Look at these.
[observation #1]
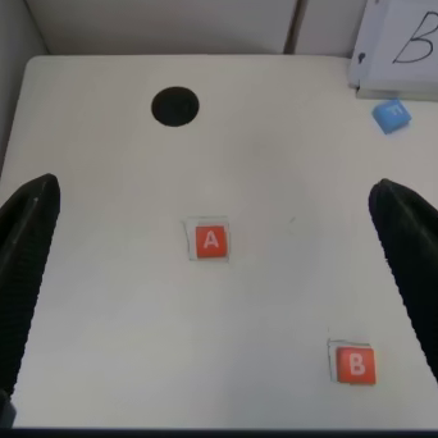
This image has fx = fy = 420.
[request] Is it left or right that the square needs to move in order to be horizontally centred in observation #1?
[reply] left
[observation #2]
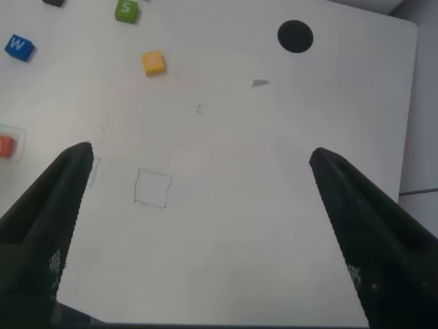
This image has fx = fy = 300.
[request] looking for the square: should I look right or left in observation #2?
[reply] left
